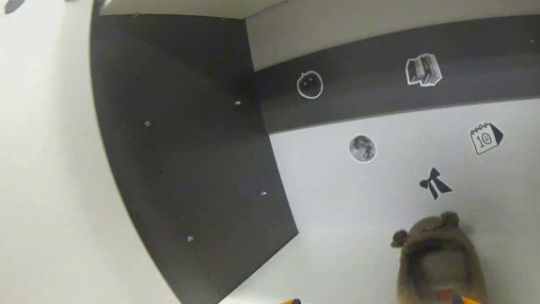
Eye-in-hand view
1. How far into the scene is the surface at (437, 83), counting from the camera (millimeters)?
312 millimeters
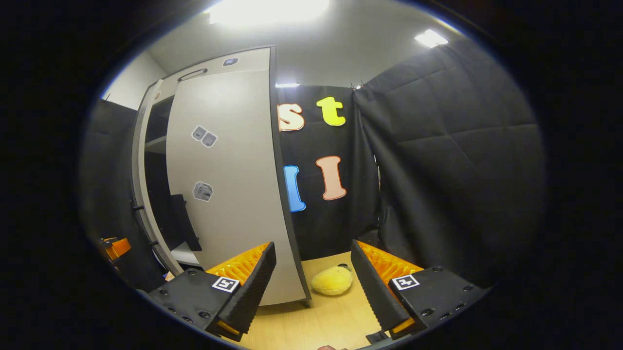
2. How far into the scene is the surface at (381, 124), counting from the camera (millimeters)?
817 millimeters
